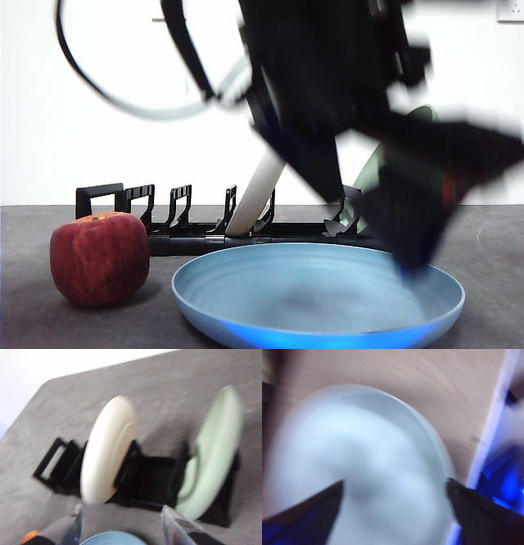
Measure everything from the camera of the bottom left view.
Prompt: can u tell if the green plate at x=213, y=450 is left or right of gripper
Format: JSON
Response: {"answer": "right"}

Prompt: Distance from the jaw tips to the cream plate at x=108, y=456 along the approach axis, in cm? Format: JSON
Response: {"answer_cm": 21.7}

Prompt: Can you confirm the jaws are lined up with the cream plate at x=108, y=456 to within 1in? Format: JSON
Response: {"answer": false}

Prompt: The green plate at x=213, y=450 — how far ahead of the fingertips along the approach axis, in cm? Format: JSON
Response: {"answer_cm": 11.7}

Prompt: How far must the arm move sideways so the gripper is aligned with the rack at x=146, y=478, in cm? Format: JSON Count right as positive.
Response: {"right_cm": 4.6}

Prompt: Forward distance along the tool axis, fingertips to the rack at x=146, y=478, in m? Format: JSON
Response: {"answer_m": 0.324}

